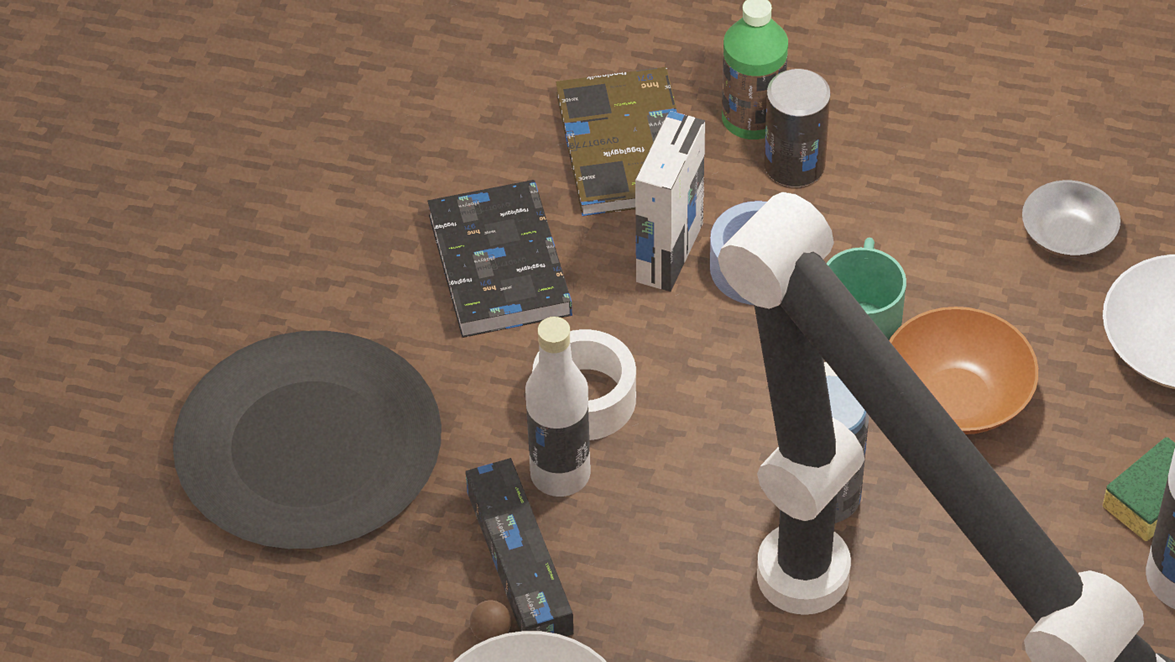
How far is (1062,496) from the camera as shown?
2878 mm

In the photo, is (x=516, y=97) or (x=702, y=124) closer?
(x=702, y=124)

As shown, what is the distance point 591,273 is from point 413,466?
310 millimetres

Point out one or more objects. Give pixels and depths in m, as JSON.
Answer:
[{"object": "bottle", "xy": [557, 415], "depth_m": 2.782}]

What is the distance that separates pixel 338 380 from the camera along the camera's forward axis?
297.5 cm

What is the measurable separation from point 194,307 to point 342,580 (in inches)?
15.04

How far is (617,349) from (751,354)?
0.149 meters

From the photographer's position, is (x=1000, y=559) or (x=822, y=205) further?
(x=822, y=205)

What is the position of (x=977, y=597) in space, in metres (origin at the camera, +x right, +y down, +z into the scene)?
(0.375, 0.257, 2.808)

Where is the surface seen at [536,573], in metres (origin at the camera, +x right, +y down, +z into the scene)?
(-0.049, 0.231, 2.787)

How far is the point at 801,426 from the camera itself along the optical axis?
102.41 inches

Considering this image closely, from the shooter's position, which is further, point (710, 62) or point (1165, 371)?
point (710, 62)

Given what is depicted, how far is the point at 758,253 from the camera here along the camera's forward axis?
7.996 ft

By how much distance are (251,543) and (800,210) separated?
2.351 ft

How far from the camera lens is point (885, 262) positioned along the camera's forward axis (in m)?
2.963

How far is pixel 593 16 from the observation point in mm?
3290

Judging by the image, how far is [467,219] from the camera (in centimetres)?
307.8

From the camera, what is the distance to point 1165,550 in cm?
274.7
